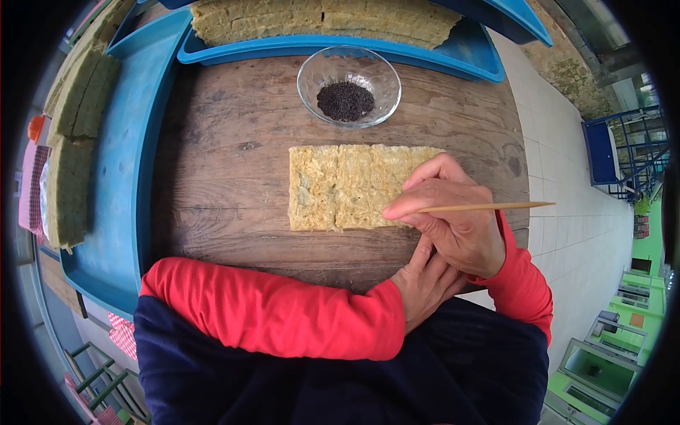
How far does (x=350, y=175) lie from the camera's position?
0.612ft

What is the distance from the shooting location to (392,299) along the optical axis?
0.543ft

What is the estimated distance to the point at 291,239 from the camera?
7.87 inches

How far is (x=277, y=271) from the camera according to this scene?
198 mm

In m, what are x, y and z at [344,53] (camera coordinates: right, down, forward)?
(-0.002, -0.158, 0.170)

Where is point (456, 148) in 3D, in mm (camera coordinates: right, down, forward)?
(131, -79, 225)

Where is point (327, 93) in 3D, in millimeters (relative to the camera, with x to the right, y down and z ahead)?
(-19, -122, 194)

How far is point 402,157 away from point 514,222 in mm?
200

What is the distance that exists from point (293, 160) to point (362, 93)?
102 millimetres

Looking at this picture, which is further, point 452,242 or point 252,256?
point 252,256

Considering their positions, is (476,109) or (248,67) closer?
(248,67)

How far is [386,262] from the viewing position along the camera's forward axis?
21.3 cm

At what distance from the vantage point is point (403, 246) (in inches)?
8.45

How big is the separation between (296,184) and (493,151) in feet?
0.825

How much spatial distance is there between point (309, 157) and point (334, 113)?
2.13 inches

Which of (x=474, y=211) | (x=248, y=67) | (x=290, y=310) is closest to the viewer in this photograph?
(x=474, y=211)

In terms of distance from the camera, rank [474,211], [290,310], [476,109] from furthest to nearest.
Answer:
[476,109]
[290,310]
[474,211]

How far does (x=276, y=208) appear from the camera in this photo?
0.198 meters

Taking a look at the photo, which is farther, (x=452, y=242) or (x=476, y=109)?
(x=476, y=109)

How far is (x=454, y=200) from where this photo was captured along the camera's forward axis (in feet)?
0.424

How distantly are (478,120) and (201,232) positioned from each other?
1.174ft

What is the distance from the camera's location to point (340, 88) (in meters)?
0.198

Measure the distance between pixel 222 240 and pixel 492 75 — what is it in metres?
0.365
